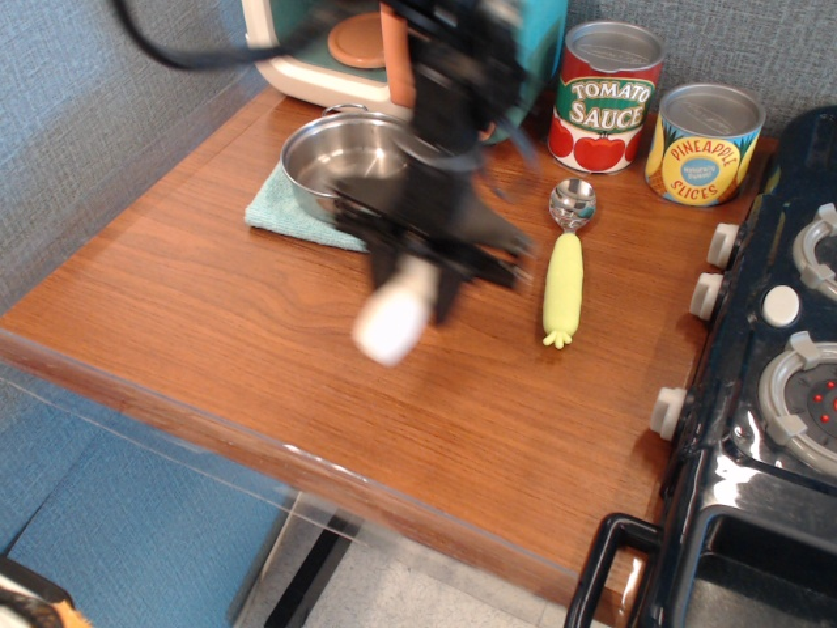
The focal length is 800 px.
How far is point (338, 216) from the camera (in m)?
0.403
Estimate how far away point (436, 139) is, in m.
0.339
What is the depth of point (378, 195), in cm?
38.7
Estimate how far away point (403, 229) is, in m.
0.400
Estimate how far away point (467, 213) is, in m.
0.386
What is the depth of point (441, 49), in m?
0.341
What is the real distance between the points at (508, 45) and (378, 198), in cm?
11.4
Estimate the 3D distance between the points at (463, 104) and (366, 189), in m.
0.086
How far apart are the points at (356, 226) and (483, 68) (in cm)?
11.1
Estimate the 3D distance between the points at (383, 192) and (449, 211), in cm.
4.1
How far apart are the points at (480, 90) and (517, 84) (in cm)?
1.6
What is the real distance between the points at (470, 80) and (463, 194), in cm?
5.4
